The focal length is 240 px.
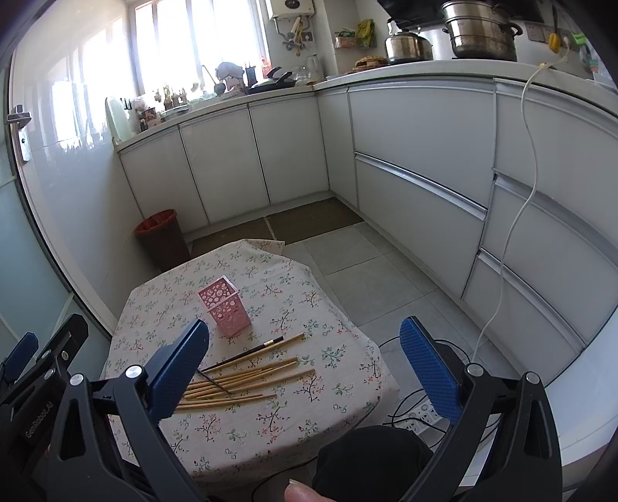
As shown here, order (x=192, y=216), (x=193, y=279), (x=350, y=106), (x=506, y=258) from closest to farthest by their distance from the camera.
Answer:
(x=506, y=258) < (x=193, y=279) < (x=350, y=106) < (x=192, y=216)

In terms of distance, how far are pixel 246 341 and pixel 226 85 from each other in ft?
5.99

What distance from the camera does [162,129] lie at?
100.1 centimetres

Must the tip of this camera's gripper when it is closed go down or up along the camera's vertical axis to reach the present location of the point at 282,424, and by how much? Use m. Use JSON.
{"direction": "down", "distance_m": 0.244}

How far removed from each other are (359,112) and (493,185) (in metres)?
0.67

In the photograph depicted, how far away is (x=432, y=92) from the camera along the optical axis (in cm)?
47.0

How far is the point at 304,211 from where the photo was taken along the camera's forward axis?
59.79 inches

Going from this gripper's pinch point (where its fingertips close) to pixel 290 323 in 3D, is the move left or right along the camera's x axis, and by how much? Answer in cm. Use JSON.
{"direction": "left", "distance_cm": 3.3}

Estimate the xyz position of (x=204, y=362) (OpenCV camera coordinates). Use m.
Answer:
(-0.215, 0.229, 0.442)

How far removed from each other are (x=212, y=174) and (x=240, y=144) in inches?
9.48

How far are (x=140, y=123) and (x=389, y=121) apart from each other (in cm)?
172.1

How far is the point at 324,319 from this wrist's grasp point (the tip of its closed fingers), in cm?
38.3

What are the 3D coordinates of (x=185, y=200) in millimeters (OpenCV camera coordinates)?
(-720, -330, 1280)

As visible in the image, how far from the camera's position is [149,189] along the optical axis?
116.0 centimetres

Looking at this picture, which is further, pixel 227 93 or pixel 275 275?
pixel 227 93

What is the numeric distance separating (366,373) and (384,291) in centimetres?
54.1

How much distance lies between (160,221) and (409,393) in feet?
4.77

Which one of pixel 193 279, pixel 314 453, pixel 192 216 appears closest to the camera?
pixel 314 453

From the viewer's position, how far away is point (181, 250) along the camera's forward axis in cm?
120.7

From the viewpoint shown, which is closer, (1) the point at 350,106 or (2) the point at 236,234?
(1) the point at 350,106

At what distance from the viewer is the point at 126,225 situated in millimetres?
993

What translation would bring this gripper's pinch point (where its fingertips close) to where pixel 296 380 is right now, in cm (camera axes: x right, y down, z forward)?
(-1.7, 19.2, 26.0)

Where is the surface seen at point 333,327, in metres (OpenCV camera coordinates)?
(0.058, 0.150, 0.476)

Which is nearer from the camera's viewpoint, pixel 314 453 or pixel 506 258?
pixel 314 453

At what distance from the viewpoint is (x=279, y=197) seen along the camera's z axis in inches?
58.58

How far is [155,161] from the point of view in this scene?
1.09 meters

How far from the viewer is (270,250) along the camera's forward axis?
0.85 metres
